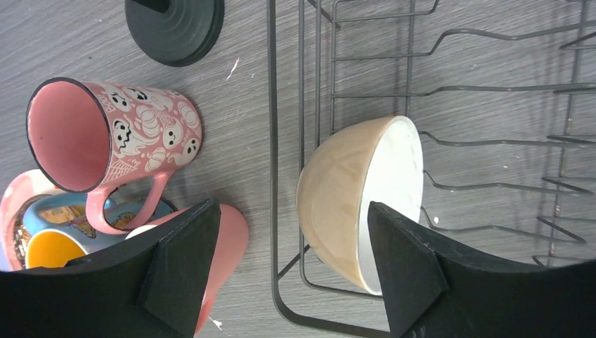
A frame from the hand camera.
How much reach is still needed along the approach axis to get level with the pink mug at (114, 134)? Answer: 7.8 cm
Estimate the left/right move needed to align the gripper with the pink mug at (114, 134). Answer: 12.9 cm left
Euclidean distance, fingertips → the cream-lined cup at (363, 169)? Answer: 4.2 cm
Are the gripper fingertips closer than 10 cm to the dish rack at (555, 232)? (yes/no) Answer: No
